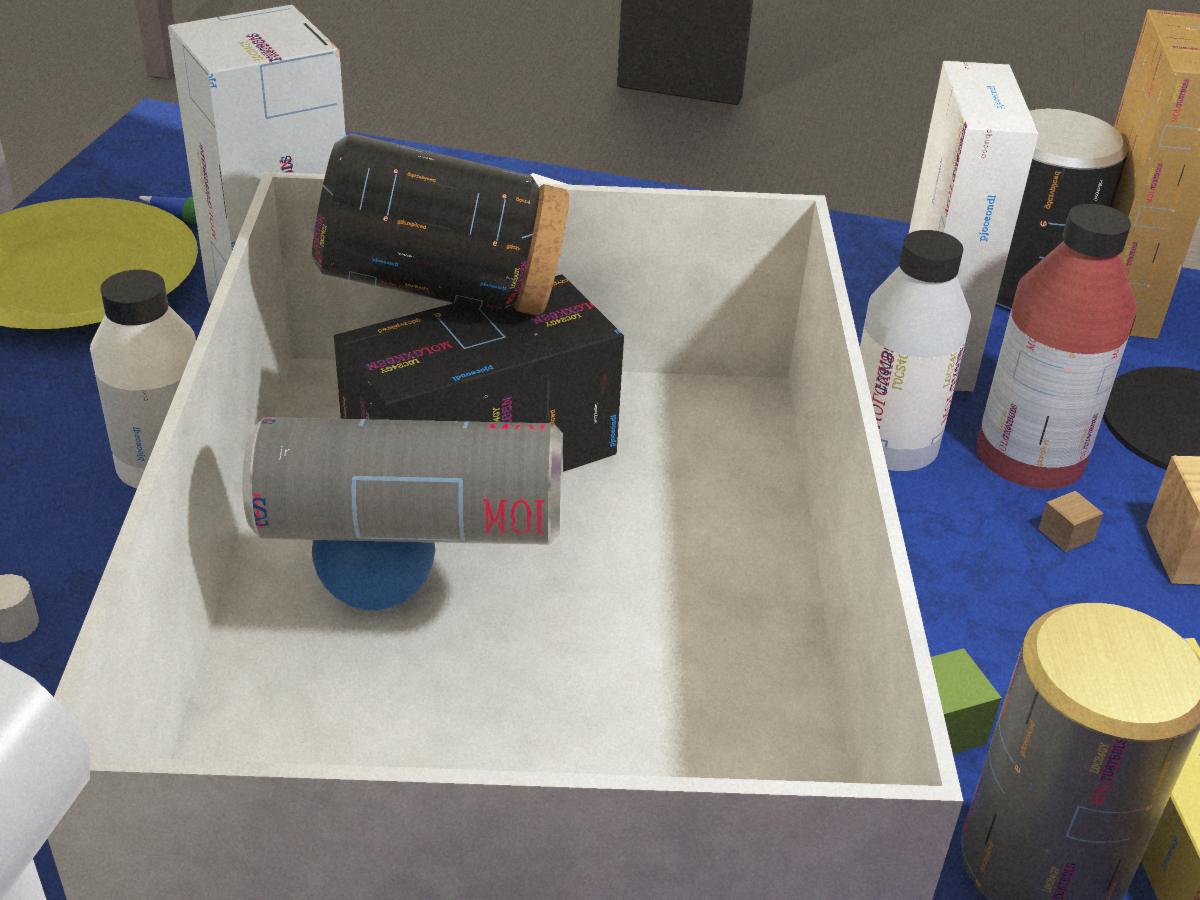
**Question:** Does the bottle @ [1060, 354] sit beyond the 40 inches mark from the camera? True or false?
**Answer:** False.

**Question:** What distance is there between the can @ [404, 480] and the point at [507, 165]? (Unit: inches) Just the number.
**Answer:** 19.2

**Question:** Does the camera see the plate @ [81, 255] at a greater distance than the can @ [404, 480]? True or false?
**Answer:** True.

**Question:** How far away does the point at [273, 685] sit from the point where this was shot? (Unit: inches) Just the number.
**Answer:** 25.5

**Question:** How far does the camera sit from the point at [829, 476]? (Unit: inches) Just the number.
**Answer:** 27.6

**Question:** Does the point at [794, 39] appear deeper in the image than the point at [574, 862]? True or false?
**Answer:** True.

